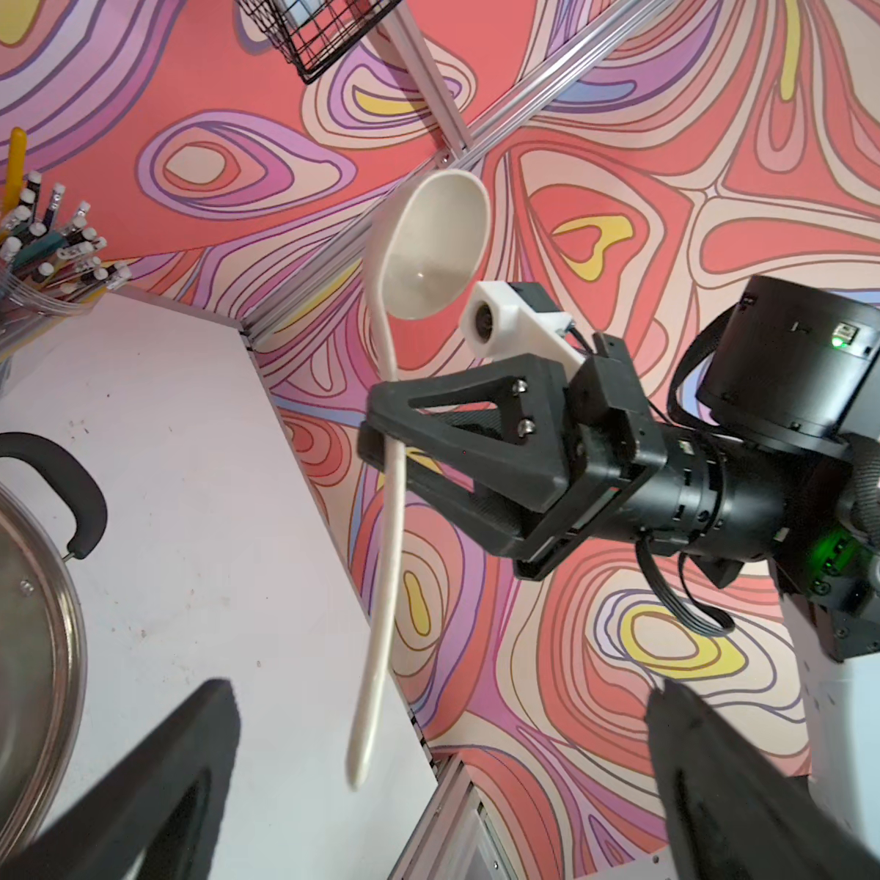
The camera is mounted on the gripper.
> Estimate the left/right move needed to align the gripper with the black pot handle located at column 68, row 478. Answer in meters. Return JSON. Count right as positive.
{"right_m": -0.244}
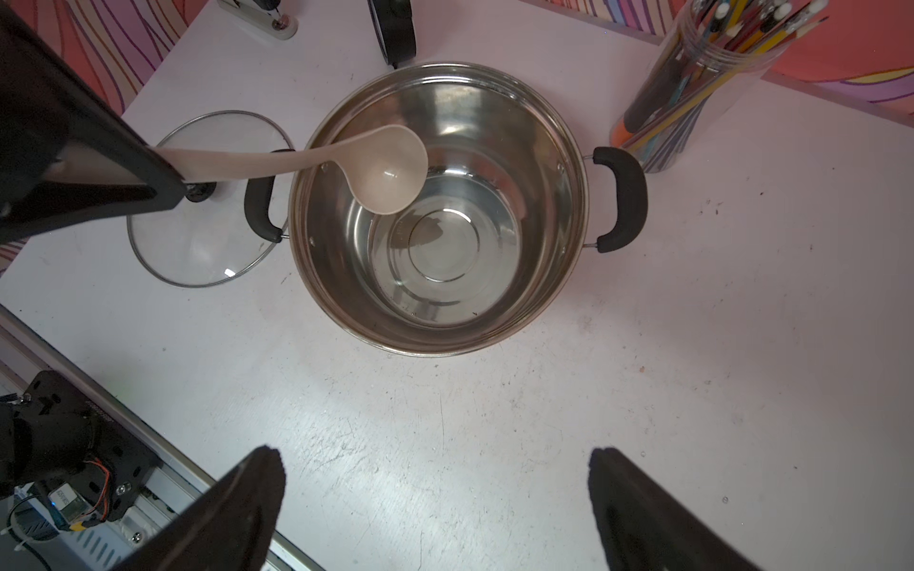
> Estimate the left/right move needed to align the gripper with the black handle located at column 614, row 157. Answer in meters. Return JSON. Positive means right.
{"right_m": 0.141}
